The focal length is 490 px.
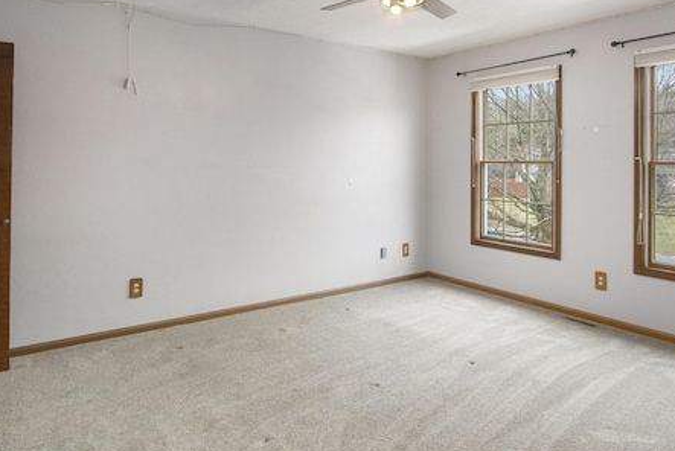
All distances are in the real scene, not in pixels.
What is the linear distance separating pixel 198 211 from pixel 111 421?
5.82 ft

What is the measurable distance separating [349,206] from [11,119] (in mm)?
2835

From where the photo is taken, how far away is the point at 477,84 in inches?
183

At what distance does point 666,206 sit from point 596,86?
105 cm

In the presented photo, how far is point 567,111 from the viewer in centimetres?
402

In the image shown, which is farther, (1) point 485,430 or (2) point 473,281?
(2) point 473,281

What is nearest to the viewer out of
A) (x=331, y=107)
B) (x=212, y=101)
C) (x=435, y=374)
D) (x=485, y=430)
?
(x=485, y=430)

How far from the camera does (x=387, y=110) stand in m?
4.92

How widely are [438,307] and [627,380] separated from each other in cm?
161

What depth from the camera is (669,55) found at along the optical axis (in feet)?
11.1

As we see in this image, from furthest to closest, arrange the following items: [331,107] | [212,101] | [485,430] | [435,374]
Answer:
1. [331,107]
2. [212,101]
3. [435,374]
4. [485,430]

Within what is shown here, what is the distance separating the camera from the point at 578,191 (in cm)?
402

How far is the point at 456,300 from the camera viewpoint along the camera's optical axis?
4496 millimetres

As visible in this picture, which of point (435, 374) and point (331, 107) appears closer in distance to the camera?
point (435, 374)

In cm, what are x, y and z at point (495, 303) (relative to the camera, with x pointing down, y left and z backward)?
(68, -140, -441)

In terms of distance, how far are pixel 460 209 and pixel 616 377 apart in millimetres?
2312

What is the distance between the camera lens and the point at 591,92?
3.85m

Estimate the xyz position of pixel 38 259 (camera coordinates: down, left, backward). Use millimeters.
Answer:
(218, 1961, -3213)

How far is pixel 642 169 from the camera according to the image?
362 centimetres

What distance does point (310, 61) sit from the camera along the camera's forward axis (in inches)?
171

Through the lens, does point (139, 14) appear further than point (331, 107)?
No

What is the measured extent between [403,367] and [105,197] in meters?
2.33

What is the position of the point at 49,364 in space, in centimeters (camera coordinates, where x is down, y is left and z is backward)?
(84, 176, -305)
